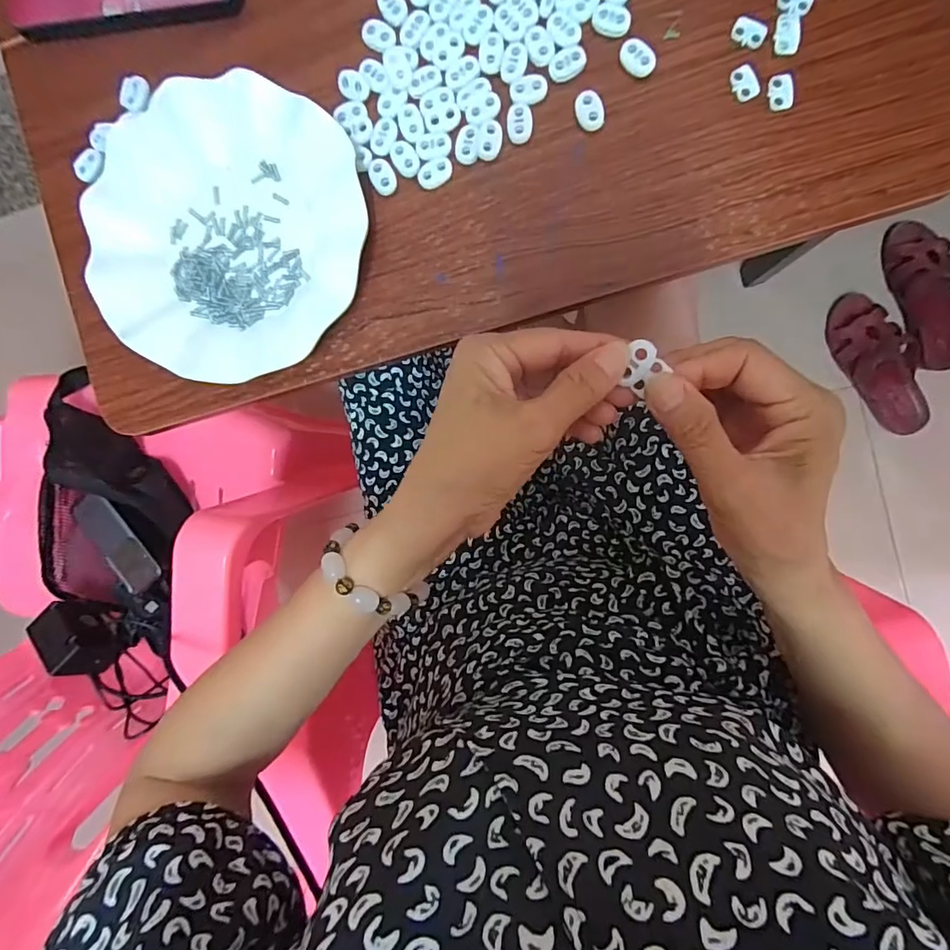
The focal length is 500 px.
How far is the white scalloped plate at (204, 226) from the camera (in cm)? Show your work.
Opposite edges: (231, 69), (231, 384)
Physical span: about 20.6 cm
Span in the image = 384 - 69 = 315 px
Distance from the camera = focal length * physical span / span in the image = 500 * 20.6 / 315 = 32.7 cm
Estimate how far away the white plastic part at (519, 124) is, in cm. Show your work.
Opposite edges: (519, 103), (519, 145)
Physical span: about 2.6 cm
Span in the image = 145 - 103 = 42 px
Distance from the camera = focal length * physical span / span in the image = 500 * 2.6 / 42 = 31.0 cm
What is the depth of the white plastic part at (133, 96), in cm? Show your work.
Opposite edges: (135, 75), (135, 113)
Physical span: about 2.6 cm
Span in the image = 113 - 75 = 38 px
Distance from the camera = focal length * physical span / span in the image = 500 * 2.6 / 38 = 34.2 cm
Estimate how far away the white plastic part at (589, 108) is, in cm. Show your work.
Opposite edges: (589, 90), (589, 132)
Physical span: about 2.6 cm
Span in the image = 132 - 90 = 42 px
Distance from the camera = focal length * physical span / span in the image = 500 * 2.6 / 42 = 31.0 cm
